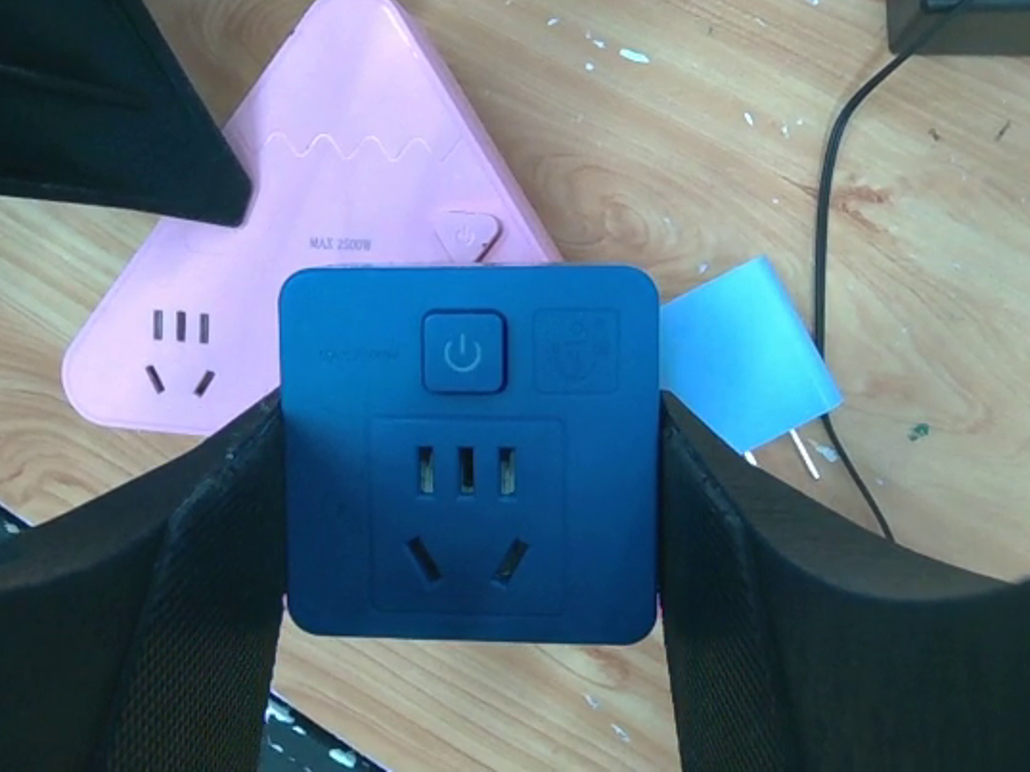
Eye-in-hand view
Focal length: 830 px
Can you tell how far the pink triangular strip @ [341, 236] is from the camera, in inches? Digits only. 8.1
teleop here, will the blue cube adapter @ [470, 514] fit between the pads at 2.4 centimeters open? no
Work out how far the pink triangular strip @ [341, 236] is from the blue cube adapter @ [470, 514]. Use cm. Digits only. 10.2
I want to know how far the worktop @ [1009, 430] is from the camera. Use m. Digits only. 0.220
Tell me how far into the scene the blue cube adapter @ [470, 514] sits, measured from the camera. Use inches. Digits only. 4.8
